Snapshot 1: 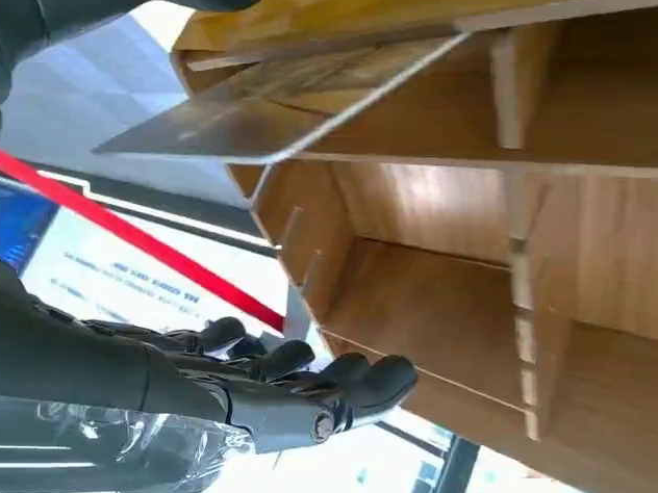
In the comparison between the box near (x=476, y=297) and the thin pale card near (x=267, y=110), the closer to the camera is the thin pale card.
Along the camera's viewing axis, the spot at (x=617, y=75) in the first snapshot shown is 97 mm out.
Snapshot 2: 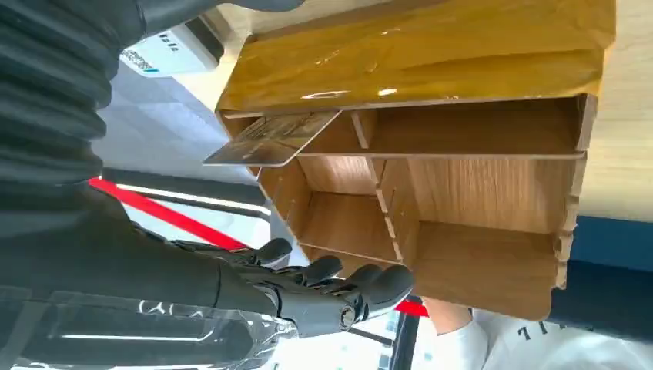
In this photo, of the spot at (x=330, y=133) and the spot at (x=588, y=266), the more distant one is the spot at (x=588, y=266).
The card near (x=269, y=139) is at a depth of 165 mm.
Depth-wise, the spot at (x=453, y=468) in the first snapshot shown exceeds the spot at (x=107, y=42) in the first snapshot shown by 938 mm.
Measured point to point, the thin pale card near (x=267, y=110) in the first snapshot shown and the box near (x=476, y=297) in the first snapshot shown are 142 mm apart.
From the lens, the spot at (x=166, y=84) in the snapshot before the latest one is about 2156 mm away.
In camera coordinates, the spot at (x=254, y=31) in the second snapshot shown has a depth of 234 mm.
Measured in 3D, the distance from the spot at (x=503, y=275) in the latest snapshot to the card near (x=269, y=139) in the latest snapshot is 187 mm.
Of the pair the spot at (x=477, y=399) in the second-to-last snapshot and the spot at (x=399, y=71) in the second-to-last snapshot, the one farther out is the spot at (x=477, y=399) in the second-to-last snapshot.
